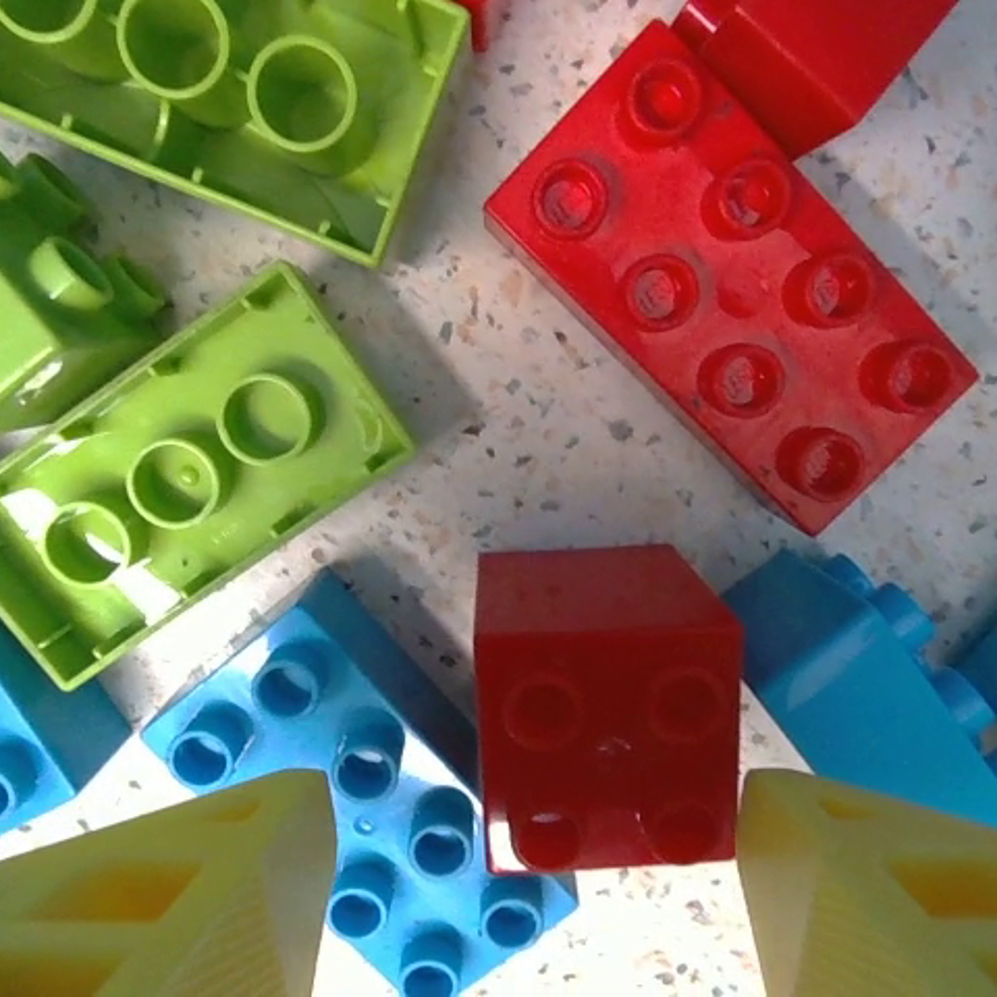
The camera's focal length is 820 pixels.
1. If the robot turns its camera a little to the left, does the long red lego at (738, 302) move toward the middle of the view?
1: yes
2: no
2
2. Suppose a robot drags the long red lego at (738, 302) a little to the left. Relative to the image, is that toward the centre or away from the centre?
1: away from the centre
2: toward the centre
2
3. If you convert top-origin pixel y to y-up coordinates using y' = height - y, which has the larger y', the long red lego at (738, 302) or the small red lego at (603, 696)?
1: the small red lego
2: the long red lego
2
